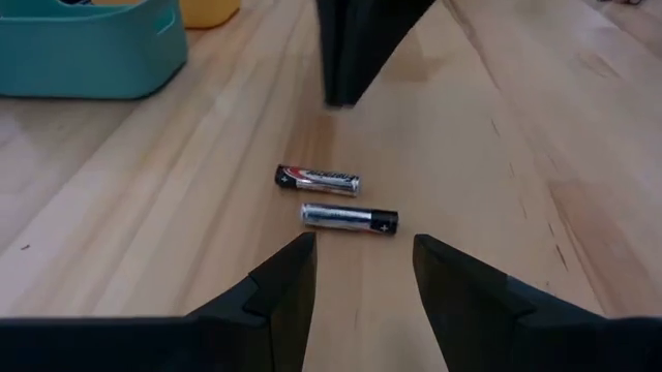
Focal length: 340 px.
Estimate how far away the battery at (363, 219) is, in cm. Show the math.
Real span ~ 4.3 cm
Edges: (301, 213), (397, 223)
Span in pixels = sqrt((397 - 301)**2 + (223 - 213)**2) = 97 px
Distance from the camera = focal length * real span / span in pixels = 340 * 4.3 / 97 = 15.1 cm
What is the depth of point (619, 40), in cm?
28.6
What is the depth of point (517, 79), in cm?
24.6
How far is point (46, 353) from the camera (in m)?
0.04
